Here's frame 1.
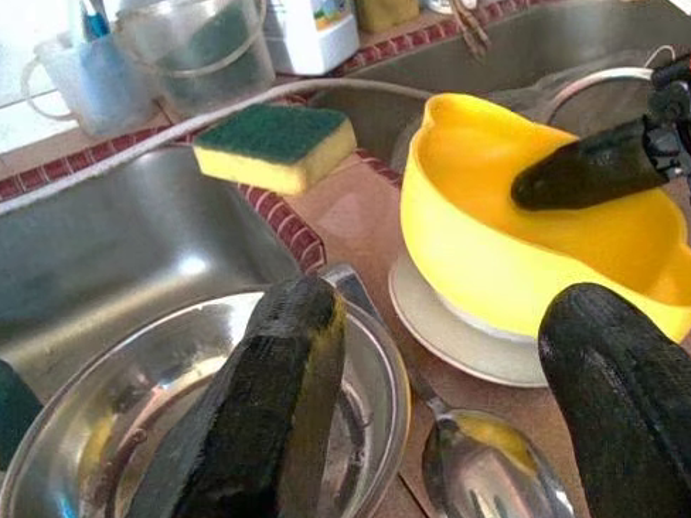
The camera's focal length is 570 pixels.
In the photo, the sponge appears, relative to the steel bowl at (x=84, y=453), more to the right.
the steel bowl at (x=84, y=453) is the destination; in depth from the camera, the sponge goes closer
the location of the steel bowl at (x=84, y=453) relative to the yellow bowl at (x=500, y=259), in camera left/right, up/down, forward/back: 16.0 cm to the left, 7.7 cm down and 3.4 cm forward
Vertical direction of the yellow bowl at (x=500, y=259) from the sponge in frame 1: down
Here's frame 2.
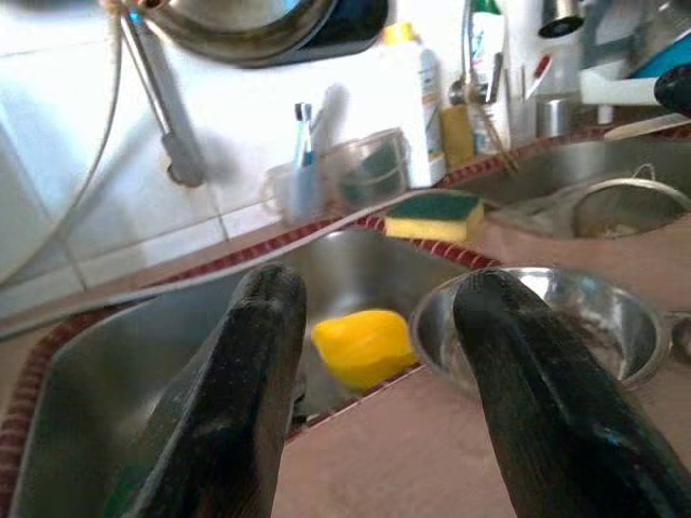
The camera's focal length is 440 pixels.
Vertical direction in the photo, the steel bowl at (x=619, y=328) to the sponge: up.
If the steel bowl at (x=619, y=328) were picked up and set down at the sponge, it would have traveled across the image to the left.
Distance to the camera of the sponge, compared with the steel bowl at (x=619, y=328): farther.
